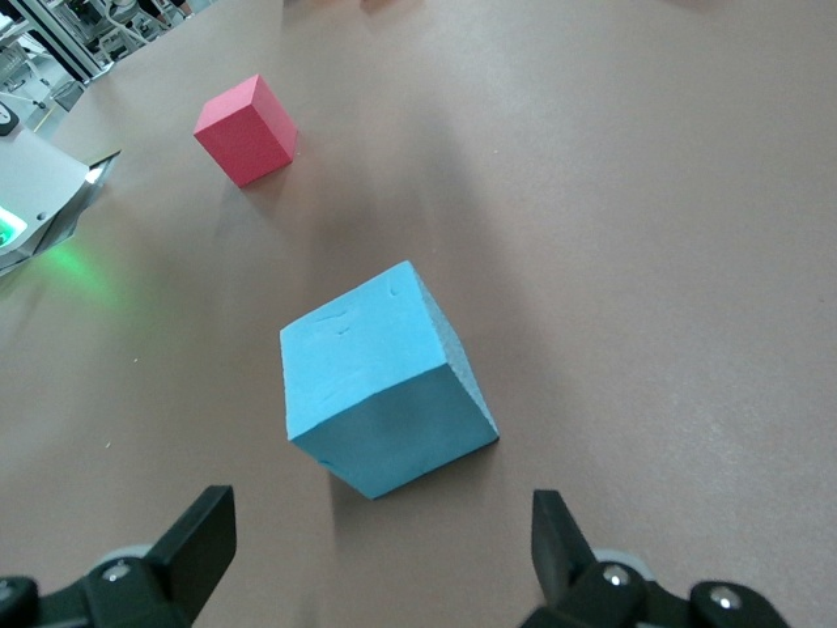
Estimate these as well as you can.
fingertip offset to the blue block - left: 0.002 m, up: 0.027 m and forward: 0.015 m
